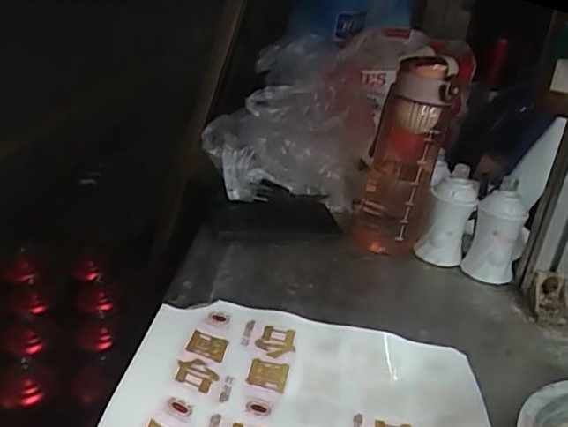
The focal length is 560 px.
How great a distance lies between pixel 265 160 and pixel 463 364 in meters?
0.457

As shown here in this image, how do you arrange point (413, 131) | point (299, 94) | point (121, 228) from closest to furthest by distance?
point (413, 131) < point (299, 94) < point (121, 228)

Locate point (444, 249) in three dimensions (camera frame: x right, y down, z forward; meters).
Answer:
(0.199, 0.044, 0.696)

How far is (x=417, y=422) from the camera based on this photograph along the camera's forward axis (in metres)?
0.433

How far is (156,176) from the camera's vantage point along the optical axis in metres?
1.432

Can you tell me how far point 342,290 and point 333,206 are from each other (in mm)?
182

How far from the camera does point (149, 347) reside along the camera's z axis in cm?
43.5

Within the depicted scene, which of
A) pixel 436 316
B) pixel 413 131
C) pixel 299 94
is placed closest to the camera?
pixel 436 316

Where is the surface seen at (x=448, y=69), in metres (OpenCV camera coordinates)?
(0.183, -0.160, 0.625)

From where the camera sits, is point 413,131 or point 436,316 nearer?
point 436,316

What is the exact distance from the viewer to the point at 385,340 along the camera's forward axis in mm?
491

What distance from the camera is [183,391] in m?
0.421

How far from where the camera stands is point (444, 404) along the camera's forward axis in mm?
446

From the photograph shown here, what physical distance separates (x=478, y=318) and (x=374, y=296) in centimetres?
11.4

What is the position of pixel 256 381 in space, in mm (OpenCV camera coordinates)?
(-22, 135, 454)

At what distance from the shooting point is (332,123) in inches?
32.79

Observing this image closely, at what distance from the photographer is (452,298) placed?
0.620m

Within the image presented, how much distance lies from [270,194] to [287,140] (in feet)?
0.267

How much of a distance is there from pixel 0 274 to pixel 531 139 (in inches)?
35.49

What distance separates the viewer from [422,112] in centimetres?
65.0

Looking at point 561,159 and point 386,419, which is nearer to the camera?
point 386,419

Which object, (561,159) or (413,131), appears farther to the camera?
(413,131)

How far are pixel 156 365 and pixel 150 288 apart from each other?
1.176m
